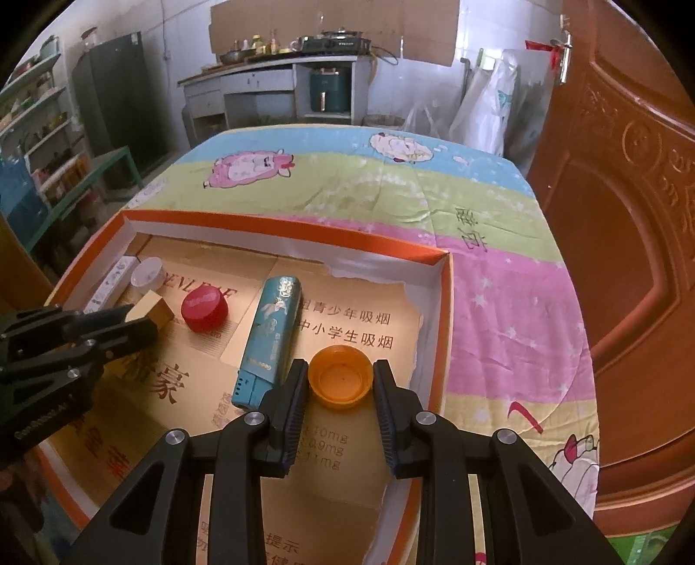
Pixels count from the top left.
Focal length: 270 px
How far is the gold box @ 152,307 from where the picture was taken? Approximately 13.6 cm.
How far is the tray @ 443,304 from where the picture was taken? Approximately 13.1 cm.
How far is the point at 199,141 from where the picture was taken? Approximately 152.2 cm.
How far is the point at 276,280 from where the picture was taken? Approximately 15.7 cm.
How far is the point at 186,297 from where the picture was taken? Approximately 14.9 cm.
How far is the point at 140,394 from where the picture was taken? Approximately 11.8 cm.
